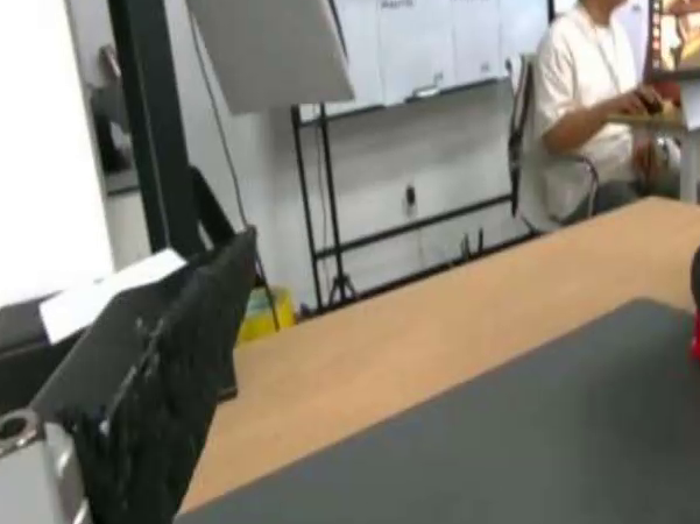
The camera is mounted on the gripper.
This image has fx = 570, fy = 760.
depth diff the spot at pixel (352, 197) - the spot at pixel (614, 147) (feet): 4.1
depth order the spot at pixel (600, 70) vs the spot at pixel (191, 417) - farther: spot at pixel (600, 70)
the spot at pixel (391, 86) vs the spot at pixel (496, 232) farther: spot at pixel (496, 232)
spatial distance the spot at pixel (496, 232) to the spot at pixel (391, 86) (feet): 3.4
